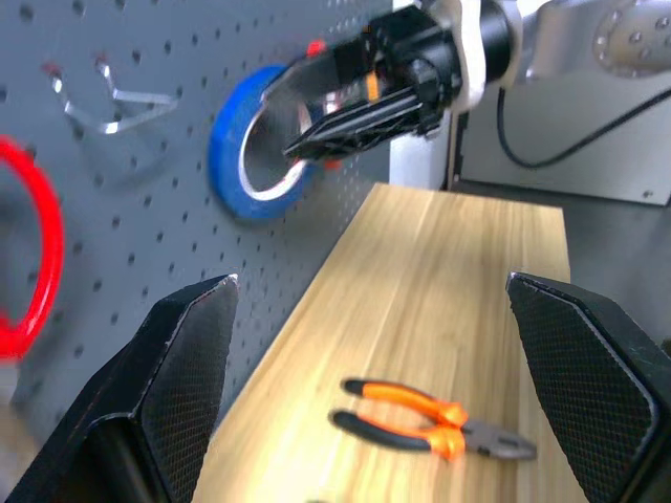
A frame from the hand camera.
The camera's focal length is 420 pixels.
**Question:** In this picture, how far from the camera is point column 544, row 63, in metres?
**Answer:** Looks like 0.260 metres.

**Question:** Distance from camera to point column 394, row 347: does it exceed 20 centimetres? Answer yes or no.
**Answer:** yes

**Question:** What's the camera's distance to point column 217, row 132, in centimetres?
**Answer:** 28.1 centimetres or so.

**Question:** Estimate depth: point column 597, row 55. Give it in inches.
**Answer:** Roughly 9.9 inches.

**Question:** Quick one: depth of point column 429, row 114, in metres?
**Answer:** The depth is 0.245 metres.

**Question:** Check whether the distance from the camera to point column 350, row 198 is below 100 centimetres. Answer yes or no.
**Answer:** yes

